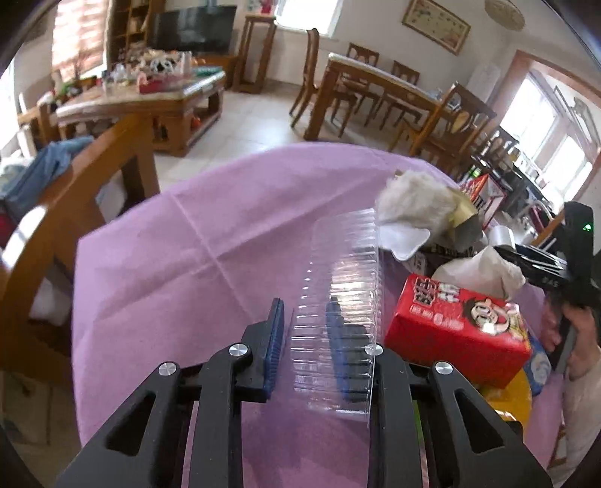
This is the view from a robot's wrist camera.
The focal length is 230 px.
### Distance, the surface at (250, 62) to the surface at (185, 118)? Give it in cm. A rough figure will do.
198 cm

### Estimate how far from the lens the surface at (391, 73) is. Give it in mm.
2455 mm

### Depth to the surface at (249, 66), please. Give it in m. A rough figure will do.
2.37 m

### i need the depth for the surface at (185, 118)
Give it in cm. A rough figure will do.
125 cm

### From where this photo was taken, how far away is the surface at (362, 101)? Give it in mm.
2763 mm

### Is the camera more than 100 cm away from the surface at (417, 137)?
yes

